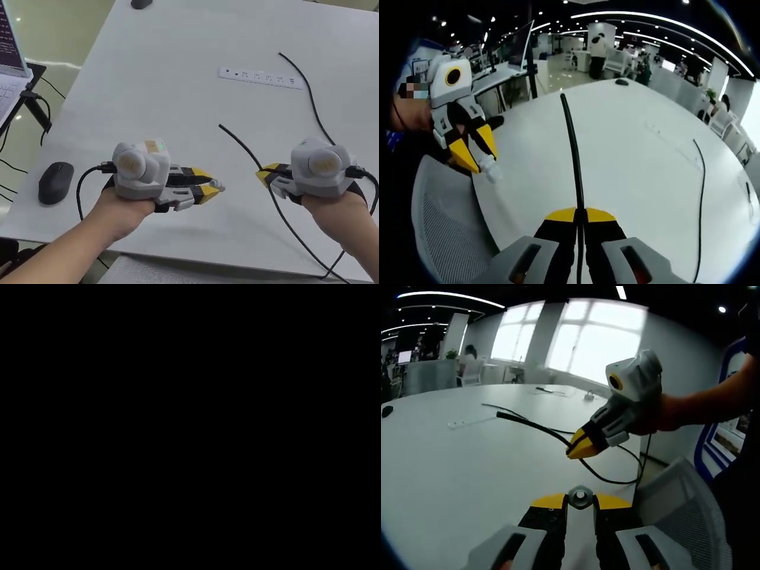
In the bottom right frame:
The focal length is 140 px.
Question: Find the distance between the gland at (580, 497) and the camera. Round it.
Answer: Relative to the camera, the gland at (580, 497) sits at a depth of 12 cm.

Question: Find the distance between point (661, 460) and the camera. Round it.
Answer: Relative to the camera, point (661, 460) sits at a depth of 224 cm.

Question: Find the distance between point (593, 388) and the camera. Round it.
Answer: Relative to the camera, point (593, 388) sits at a depth of 262 cm.

